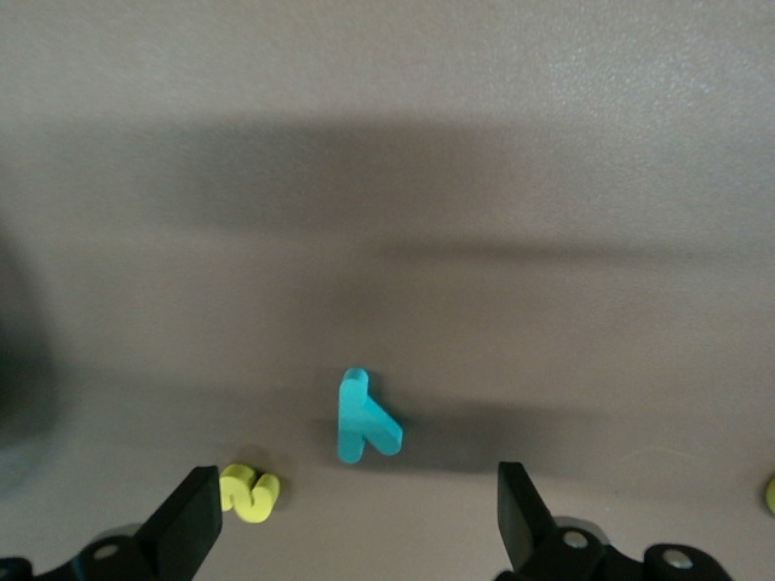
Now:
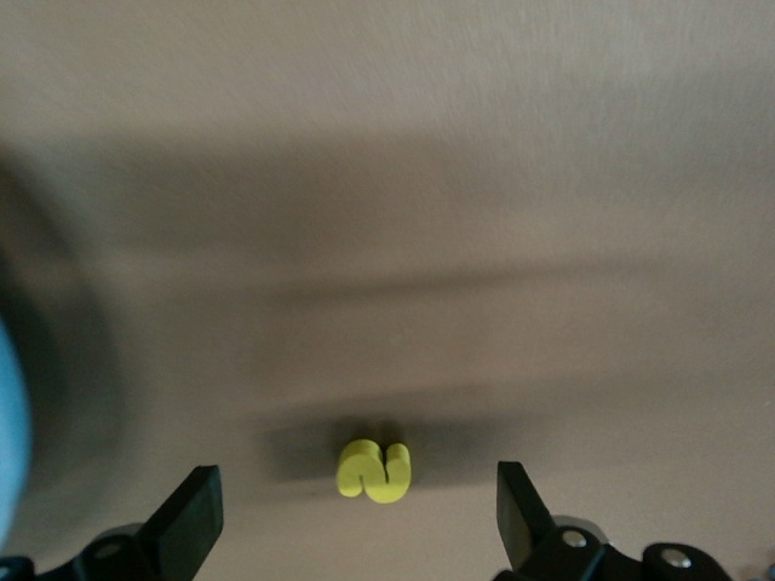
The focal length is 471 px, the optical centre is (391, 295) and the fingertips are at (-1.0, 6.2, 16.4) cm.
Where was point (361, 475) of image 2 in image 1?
[231, 494]
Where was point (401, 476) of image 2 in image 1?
[266, 502]
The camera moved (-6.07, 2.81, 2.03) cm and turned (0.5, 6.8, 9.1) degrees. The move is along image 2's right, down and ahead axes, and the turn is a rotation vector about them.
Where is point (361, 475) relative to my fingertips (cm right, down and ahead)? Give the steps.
Same point in image 1: (231, 494)
Lens distortion: small
Corrected for the turn = (231, 494) rotated by (-0.5, -6.8, -9.1) degrees = (202, 537)
Shift in x = 202 - 361 = -159 px
Pixels from centre = 202 - 391 = -189 px
Depth = (focal length * move right - pixels from centre * move ahead) / shift = (471 * (-6.07) - (-189) * 2.03) / (-159) = (-2858.97 - (-383.67)) / (-159) = -2475.3 / (-159) = 15.6 cm
Right of the camera = (x - centre x) * depth / focal length = (361 - 391) * 15.6 / 471 = -1.0 cm
Down from the camera = (y - centre y) * depth / focal length = (475 - 295) * 15.6 / 471 = 6.0 cm
From the fingertips = (right, down, depth) - fingertips = (-1.0, 6.0, 15.6) - (-1.0, 6.2, 16.4) = (0.0, -0.2, -0.8) cm
Between the fingers? yes
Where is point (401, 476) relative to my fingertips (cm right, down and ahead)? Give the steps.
Same point in image 1: (266, 502)
Lens distortion: small
Corrected for the turn = (266, 502) rotated by (-0.5, -6.8, -9.1) degrees = (240, 537)
Shift in x = 240 - 401 = -161 px
Pixels from centre = 240 - 391 = -151 px
Depth = (focal length * move right - pixels from centre * move ahead) / shift = (471 * (-6.07) - (-151) * 2.03) / (-161) = (-2858.97 - (-306.53)) / (-161) = -2552.44 / (-161) = 15.9 cm
Right of the camera = (x - centre x) * depth / focal length = (401 - 391) * 15.9 / 471 = 0.3 cm
Down from the camera = (y - centre y) * depth / focal length = (476 - 295) * 15.9 / 471 = 6.1 cm
From the fingertips = (right, down, depth) - fingertips = (0.3, 6.1, 15.9) - (-1.0, 6.2, 16.4) = (1.3, -0.1, -0.5) cm
Between the fingers? yes
